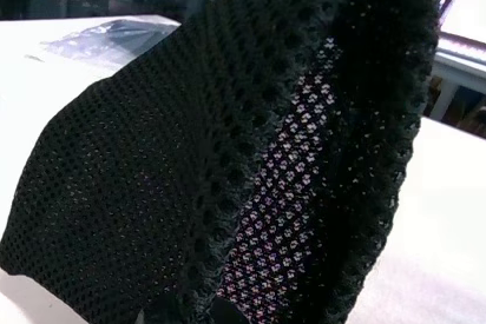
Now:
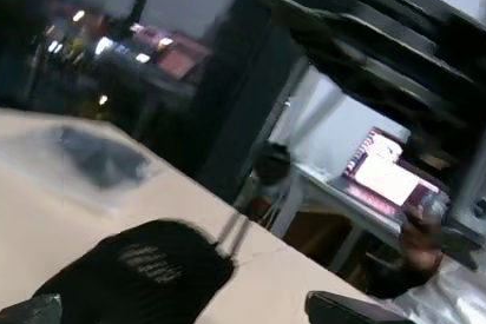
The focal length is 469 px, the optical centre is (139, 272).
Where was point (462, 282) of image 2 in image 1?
out of view
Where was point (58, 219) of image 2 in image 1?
hidden
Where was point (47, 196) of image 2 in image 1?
hidden
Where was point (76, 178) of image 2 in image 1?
hidden
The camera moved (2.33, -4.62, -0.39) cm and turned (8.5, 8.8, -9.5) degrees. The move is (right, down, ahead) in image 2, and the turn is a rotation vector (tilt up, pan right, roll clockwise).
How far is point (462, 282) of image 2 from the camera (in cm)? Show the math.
In image 1: out of view, so can't triangulate
Depth by eye ≈ 90.6 cm
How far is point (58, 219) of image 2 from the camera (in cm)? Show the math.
In image 1: hidden, so can't triangulate
Depth by eye ≈ 44.3 cm
